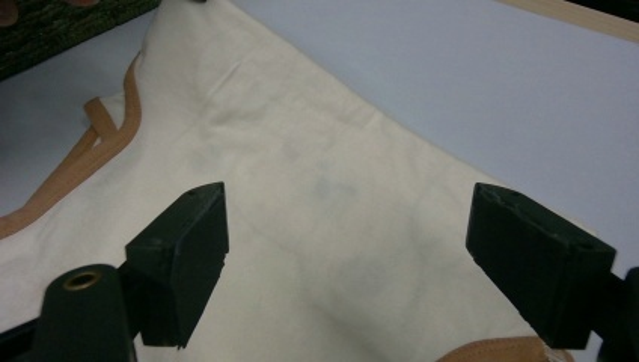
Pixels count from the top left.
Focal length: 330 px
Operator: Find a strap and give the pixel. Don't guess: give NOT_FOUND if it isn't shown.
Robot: [113, 128]
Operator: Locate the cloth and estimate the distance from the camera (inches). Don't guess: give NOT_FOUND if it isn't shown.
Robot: [317, 196], 7 in
